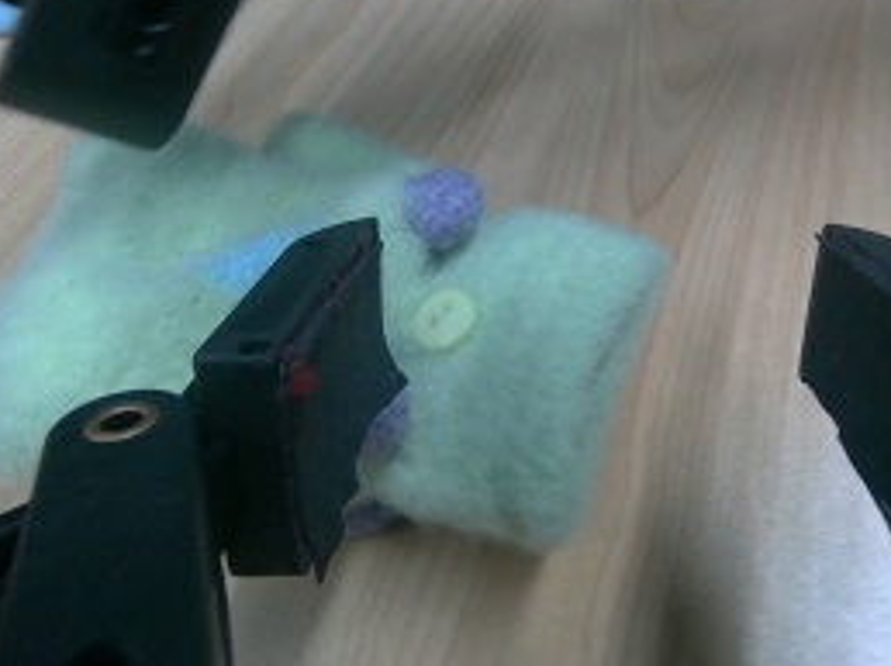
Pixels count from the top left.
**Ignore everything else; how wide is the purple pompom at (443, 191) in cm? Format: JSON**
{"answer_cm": 1.2}

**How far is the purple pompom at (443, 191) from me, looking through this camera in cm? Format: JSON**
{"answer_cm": 11.4}

